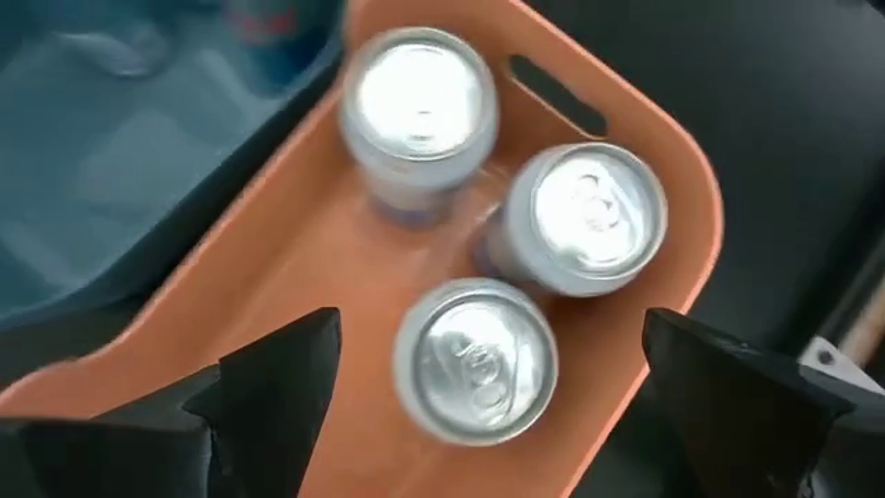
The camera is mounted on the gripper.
Before the grasp: does the silver can at column 575, row 228 fit within a 8 centimetres grip aperture? Answer yes or no.
yes

distance the silver can at column 575, row 228 and the orange bin at column 299, row 253
Report lengths in centimeters.
17.9 centimetres

